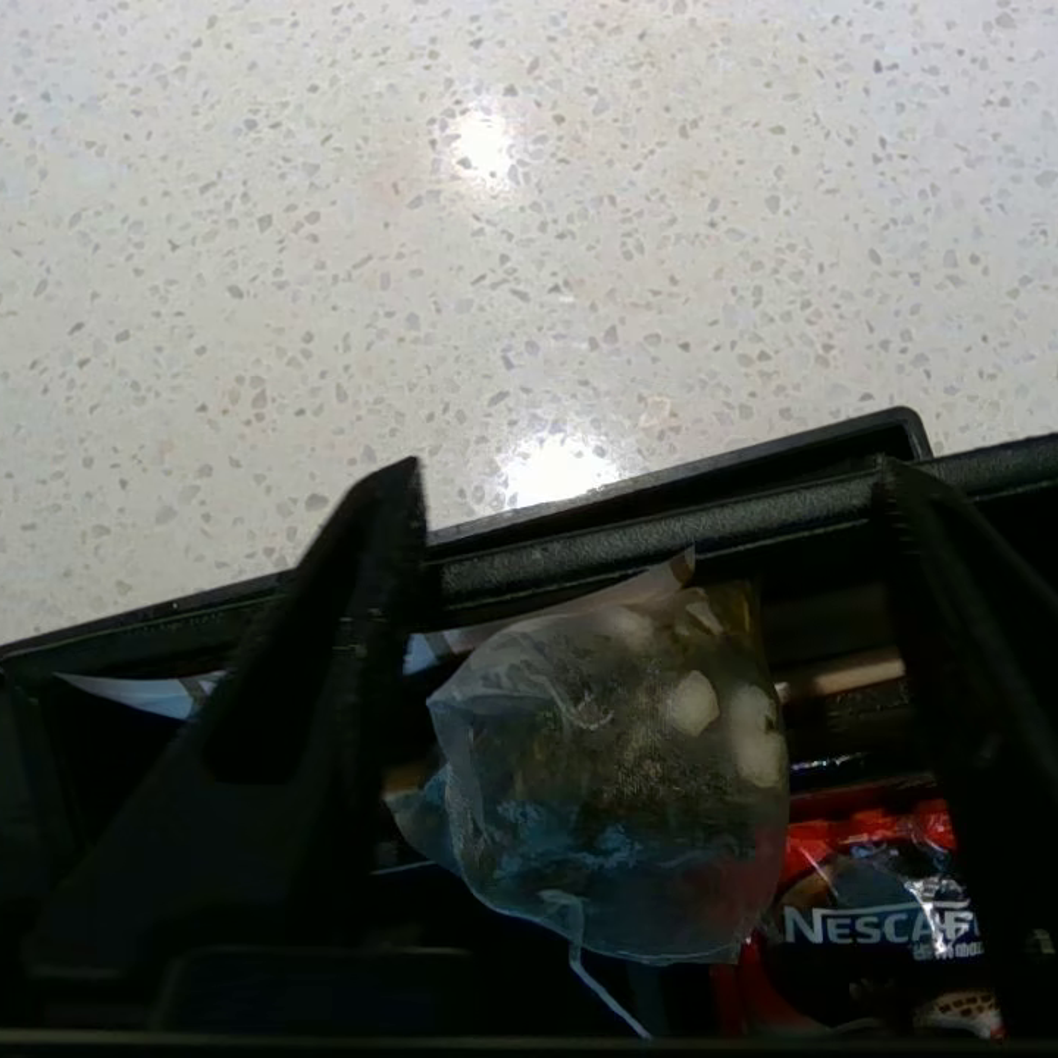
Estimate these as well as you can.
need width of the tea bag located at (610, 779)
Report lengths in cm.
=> 4.7
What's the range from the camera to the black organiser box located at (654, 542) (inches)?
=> 5.0
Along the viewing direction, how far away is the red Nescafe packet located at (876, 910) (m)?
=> 0.156
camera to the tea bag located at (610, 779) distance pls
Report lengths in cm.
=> 11.4
